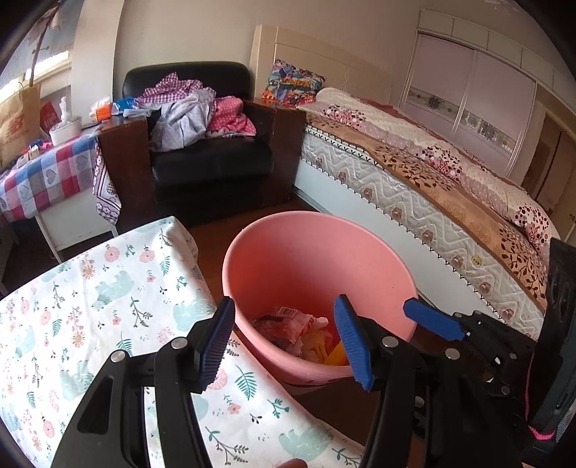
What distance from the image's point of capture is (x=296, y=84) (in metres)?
1.193

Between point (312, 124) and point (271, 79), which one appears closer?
point (312, 124)

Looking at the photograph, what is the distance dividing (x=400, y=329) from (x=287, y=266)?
0.186m

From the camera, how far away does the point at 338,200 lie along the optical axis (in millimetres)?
1029

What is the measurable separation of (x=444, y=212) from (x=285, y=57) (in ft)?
4.621

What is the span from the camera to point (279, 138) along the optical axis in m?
0.957

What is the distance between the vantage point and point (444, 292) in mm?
696

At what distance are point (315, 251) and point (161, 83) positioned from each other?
1.209 m

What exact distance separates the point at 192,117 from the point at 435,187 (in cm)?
100.6

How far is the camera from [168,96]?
0.847 m

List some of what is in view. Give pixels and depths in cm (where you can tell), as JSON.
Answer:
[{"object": "pink bin", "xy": [306, 252], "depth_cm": 33.1}, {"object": "bed", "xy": [432, 180], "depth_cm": 67.7}, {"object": "checked cloth", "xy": [43, 173]}, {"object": "floral cloth", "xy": [90, 306]}, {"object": "black armchair", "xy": [209, 162], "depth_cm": 82.1}]

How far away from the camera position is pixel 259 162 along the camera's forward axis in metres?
0.961

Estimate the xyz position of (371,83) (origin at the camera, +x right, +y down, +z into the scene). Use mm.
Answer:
(896, -1698, 1761)

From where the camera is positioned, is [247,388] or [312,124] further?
[312,124]

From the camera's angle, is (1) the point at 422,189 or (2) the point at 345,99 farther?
(2) the point at 345,99

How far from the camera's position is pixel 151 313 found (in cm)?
19.6

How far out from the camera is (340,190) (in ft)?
3.270

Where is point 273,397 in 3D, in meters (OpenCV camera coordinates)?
(-0.011, 0.128, 0.154)
